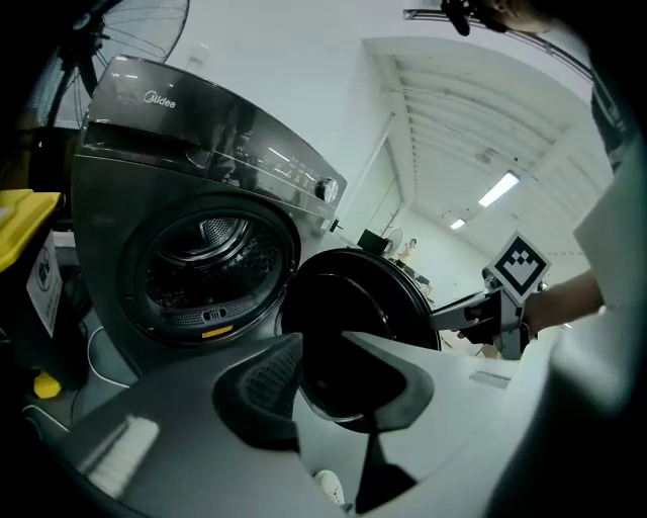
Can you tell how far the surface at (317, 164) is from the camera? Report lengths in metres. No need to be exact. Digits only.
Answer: 0.32
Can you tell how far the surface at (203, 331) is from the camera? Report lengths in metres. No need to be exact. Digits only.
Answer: 0.35
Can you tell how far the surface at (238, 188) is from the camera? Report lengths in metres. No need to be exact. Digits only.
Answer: 0.22
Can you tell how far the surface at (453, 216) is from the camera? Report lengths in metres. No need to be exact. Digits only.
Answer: 3.88
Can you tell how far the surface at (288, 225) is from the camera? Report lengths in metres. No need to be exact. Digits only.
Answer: 0.36
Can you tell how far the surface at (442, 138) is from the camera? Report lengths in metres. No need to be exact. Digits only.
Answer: 1.67
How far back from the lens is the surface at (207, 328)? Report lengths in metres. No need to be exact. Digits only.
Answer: 0.36
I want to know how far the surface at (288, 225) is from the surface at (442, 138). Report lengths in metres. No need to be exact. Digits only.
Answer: 3.00
